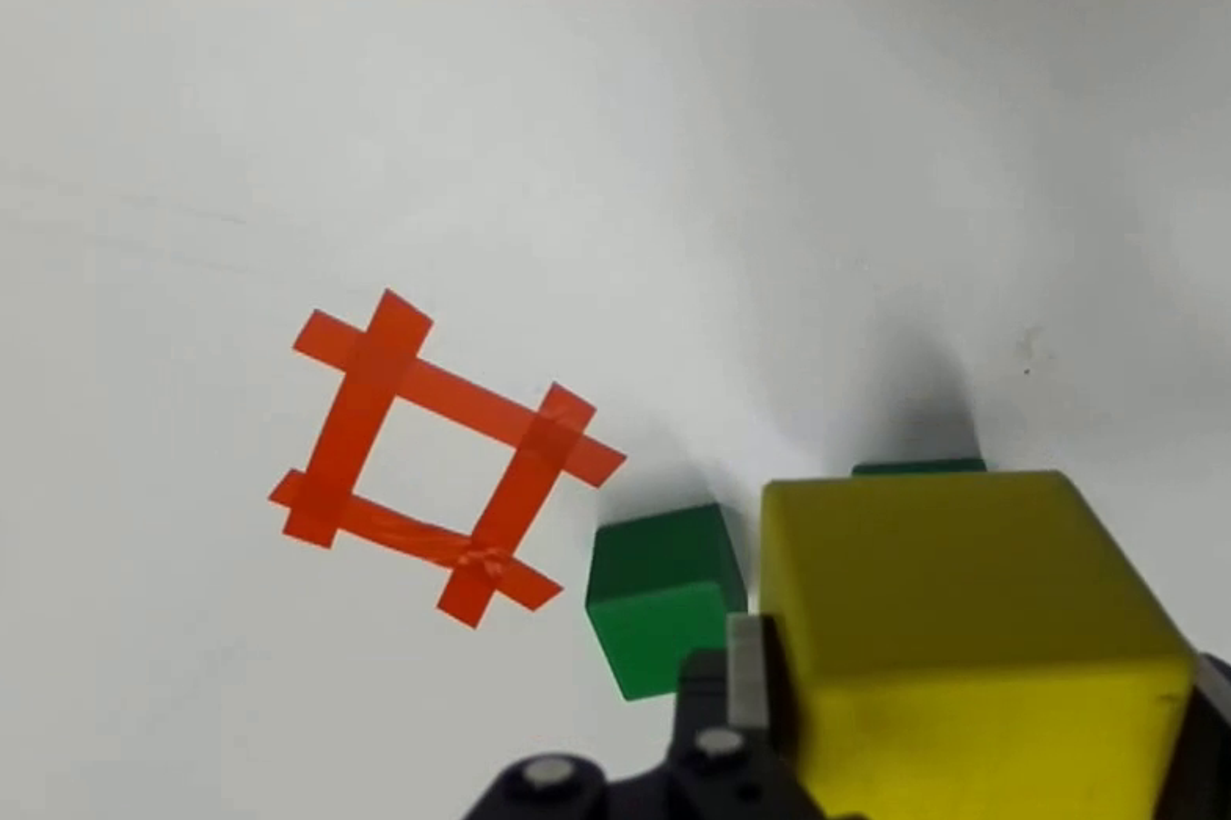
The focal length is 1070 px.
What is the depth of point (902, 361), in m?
0.38
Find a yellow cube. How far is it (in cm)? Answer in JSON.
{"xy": [976, 587], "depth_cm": 15.2}
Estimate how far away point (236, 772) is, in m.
0.49
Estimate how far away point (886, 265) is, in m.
0.36
